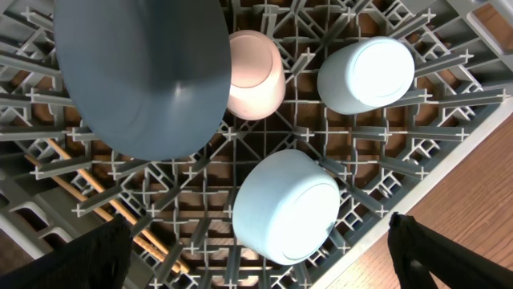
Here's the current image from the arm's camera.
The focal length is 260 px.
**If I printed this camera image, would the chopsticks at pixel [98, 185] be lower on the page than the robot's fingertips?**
No.

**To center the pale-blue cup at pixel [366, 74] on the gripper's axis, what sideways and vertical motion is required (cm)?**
Right 9.2 cm; up 3.4 cm.

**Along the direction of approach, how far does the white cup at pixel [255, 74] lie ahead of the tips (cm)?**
14.6 cm.

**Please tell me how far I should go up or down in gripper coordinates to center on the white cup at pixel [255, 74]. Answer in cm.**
Up 3.4 cm.

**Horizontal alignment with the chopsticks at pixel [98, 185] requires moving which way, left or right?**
Left.

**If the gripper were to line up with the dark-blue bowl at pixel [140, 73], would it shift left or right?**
Left.

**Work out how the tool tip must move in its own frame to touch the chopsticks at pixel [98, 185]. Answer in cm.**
Left 19.8 cm; down 11.1 cm; forward 20.1 cm.

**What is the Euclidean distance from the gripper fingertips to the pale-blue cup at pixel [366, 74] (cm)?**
17.8 cm.

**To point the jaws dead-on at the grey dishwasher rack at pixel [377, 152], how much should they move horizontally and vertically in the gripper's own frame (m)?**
Right 0.161 m; down 0.083 m.

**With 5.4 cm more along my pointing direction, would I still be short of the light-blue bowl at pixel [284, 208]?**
Yes.

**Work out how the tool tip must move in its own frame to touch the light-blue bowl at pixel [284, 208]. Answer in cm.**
Right 2.6 cm; down 7.4 cm; forward 11.1 cm.

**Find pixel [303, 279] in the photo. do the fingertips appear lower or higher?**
Higher.

